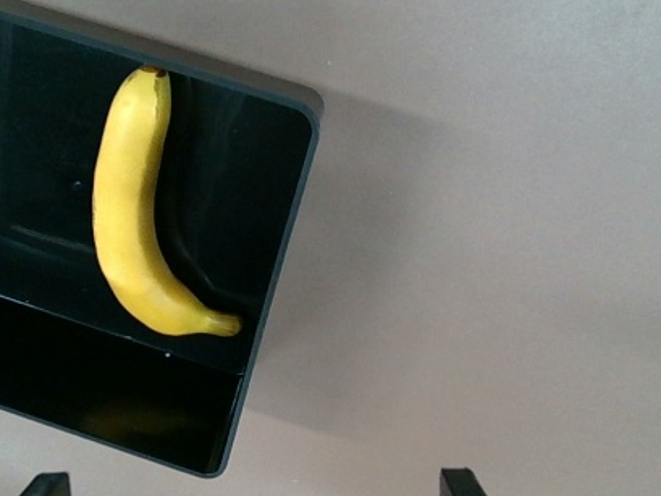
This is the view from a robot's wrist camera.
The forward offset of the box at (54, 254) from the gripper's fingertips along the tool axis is 0.309 m.
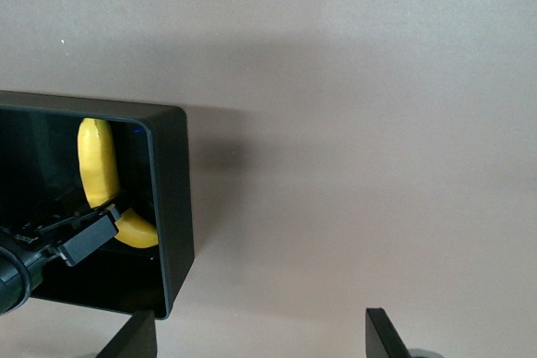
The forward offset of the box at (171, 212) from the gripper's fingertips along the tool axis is 0.237 m.
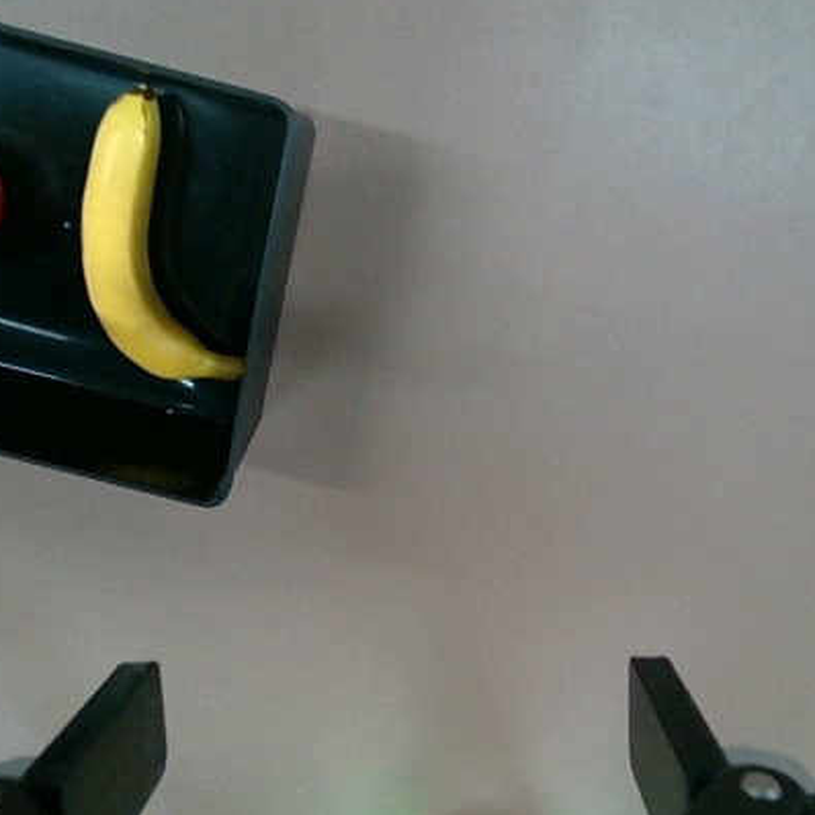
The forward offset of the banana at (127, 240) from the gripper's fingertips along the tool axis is 0.345 m.
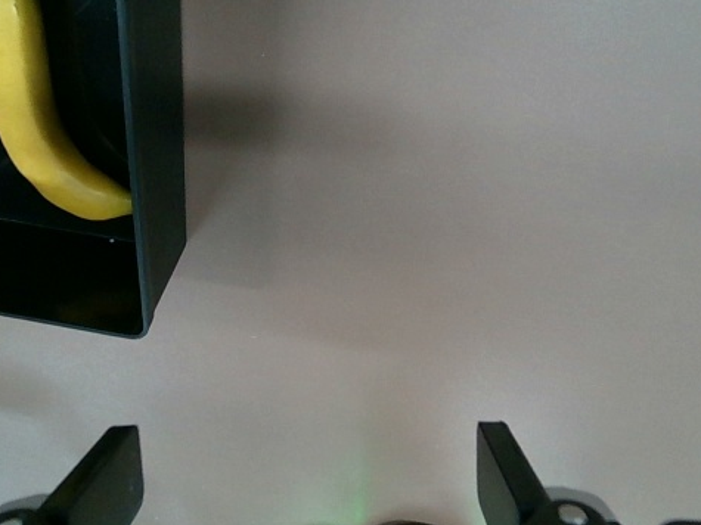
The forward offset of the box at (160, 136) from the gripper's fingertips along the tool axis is 0.218 m.
